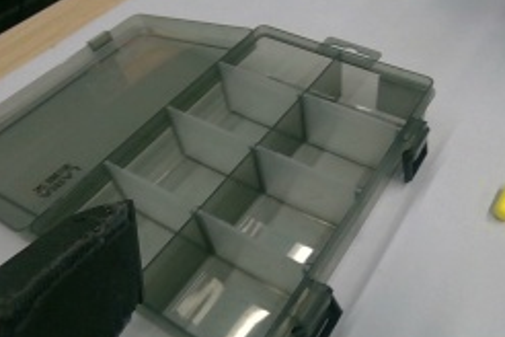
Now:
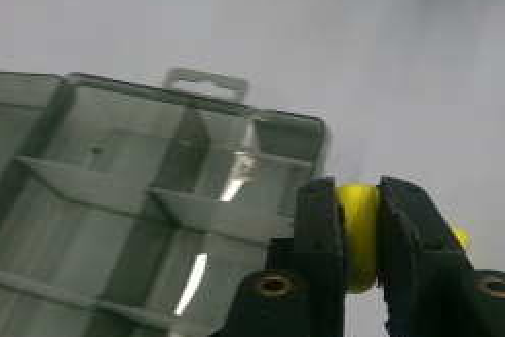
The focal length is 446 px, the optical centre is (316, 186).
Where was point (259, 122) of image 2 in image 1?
[384, 77]
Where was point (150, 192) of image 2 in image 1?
[302, 96]
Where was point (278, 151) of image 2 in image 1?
[389, 109]
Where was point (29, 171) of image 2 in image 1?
[220, 76]
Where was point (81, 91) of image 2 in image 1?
[261, 41]
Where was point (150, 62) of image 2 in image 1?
hidden
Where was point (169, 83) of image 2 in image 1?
[325, 45]
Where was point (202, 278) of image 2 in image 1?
hidden
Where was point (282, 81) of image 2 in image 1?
hidden
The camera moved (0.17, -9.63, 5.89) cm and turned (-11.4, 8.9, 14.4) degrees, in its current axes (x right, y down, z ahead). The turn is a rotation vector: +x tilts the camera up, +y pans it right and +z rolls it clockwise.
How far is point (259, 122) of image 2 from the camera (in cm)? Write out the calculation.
Same point in image 1: (384, 77)
Lens distortion: small
With the camera's turn undone = (384, 77) rotated by (11.4, -8.9, -14.4) degrees = (274, -27)
Disparity in y = -27 - 122 = -149 px
Pixels from centre = -27 - 186 = -213 px
Depth = (focal length * move down - pixels from centre * move ahead) / disparity = (446 * (-9.63) - (-213) * 5.89) / (-149) = (-4294.98 - (-1254.57)) / (-149) = -3040.41 / (-149) = 20.4 cm
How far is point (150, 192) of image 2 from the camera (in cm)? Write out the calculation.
Same point in image 1: (302, 96)
Lens distortion: small
With the camera's turn undone = (302, 96) rotated by (11.4, -8.9, -14.4) degrees = (193, 12)
Disparity in y = 12 - 192 = -180 px
Pixels from centre = 12 - 186 = -174 px
Depth = (focal length * move down - pixels from centre * move ahead) / disparity = (446 * (-9.63) - (-174) * 5.89) / (-180) = (-4294.98 - (-1024.86)) / (-180) = -3270.12 / (-180) = 18.2 cm
